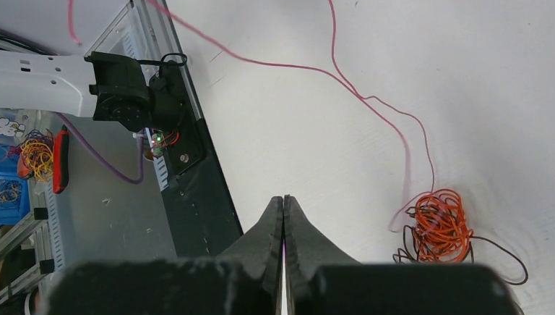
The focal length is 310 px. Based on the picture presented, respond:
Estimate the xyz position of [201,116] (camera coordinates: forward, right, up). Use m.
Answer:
(0.506, -0.122, 0.066)

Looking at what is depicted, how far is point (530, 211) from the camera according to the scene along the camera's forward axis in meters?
0.267

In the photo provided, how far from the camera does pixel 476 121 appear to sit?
0.298m

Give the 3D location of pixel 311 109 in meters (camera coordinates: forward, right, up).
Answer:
(0.397, 0.044, 0.060)

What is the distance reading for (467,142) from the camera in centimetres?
30.0

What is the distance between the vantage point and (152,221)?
1.738ft

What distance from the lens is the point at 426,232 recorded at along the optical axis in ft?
0.922

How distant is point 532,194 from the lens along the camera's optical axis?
268 millimetres

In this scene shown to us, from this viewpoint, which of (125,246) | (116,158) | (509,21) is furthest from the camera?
(116,158)

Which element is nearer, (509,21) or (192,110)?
(509,21)

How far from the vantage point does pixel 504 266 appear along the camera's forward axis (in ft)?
0.889

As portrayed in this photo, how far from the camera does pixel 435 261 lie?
0.282 m

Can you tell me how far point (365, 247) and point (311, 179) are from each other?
10.1 cm

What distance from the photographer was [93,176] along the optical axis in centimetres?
64.6

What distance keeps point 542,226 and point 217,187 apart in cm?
37.8

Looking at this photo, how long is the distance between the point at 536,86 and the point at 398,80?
0.124 metres

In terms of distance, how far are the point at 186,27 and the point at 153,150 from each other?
0.219 metres

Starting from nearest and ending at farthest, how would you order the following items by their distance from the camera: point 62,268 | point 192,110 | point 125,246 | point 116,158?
point 192,110
point 125,246
point 116,158
point 62,268

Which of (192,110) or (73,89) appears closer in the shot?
(73,89)

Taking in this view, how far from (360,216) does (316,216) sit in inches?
2.13

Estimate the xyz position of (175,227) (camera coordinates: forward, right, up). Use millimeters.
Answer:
(498, -161, -112)

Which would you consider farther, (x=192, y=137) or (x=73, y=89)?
(x=192, y=137)

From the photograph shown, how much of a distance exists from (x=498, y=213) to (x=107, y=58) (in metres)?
0.499
